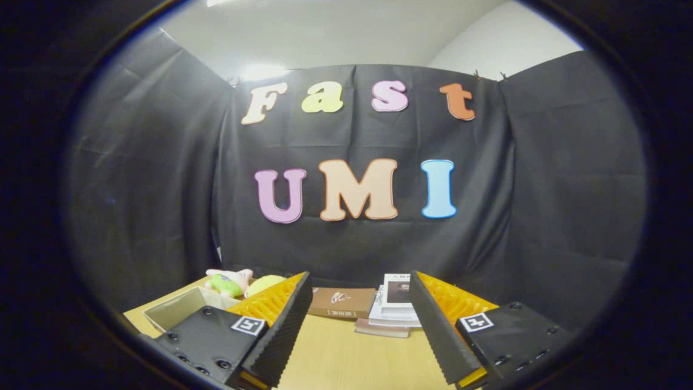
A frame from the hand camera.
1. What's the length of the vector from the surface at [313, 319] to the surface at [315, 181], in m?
0.707
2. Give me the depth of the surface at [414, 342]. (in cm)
36.3
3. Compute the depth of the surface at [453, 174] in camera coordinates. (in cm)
87.2
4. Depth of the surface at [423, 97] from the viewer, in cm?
91.2
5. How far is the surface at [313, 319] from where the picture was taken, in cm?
51.6
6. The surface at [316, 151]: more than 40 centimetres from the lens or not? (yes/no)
Yes.
